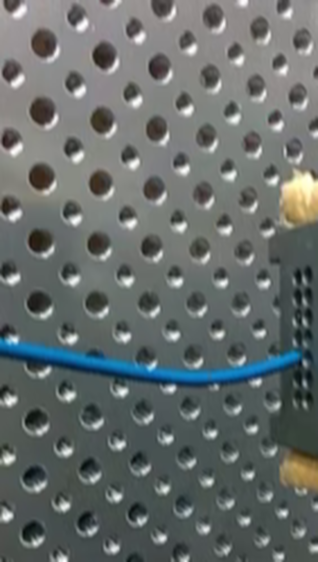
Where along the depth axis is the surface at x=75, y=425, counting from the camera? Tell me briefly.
The camera is 23.5 cm from the surface at x=75, y=425.
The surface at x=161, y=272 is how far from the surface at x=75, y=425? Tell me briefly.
6.2 cm
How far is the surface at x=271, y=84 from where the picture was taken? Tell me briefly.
Somewhere near 26.1 cm.
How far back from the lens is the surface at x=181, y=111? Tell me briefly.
I'd say 24.7 cm.
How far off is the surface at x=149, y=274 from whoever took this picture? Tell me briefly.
Looks like 24.4 cm.
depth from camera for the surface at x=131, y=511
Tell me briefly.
Approximately 25.4 cm.
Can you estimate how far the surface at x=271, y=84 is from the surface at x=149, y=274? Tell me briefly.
roughly 8.6 cm
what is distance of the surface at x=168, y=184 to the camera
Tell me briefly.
24.4 cm from the camera.
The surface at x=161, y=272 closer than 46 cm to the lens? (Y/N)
Y
